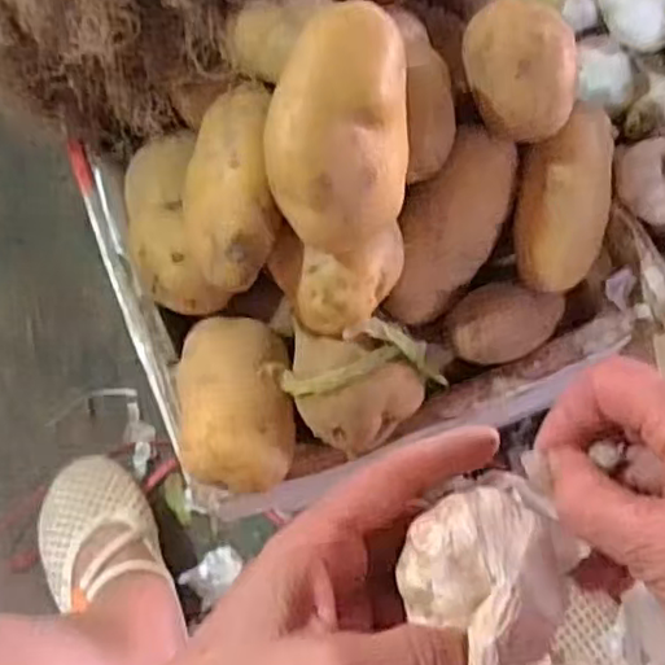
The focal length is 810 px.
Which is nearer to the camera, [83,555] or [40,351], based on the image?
[83,555]

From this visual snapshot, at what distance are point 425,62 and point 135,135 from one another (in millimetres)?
199

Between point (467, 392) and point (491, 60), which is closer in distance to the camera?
point (491, 60)

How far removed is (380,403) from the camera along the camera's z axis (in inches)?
18.62

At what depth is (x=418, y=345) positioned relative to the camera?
479 millimetres

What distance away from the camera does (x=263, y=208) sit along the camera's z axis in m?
0.44

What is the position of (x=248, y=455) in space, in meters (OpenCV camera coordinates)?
(-0.048, 0.070, 0.462)

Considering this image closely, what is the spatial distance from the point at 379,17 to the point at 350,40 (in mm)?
21

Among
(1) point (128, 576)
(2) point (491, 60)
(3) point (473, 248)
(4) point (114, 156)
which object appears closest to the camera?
(2) point (491, 60)

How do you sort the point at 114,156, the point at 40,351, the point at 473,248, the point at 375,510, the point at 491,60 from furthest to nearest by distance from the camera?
the point at 40,351 → the point at 114,156 → the point at 473,248 → the point at 491,60 → the point at 375,510

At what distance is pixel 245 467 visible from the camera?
461 mm

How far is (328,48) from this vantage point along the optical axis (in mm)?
397

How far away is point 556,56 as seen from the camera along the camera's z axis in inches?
17.36

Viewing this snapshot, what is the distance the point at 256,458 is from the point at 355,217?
15.0cm

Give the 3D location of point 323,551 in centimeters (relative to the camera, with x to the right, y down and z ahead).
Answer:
(-0.3, 7.1, 26.6)

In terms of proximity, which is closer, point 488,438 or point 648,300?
point 488,438

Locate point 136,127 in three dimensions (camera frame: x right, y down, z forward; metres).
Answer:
(-0.129, -0.135, 0.532)

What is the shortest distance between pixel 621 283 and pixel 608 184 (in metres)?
0.07

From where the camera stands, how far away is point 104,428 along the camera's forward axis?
2.550ft

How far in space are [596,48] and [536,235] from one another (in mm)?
168

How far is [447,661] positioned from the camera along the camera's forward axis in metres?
0.25

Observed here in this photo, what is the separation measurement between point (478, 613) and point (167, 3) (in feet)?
1.20

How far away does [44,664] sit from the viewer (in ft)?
1.30
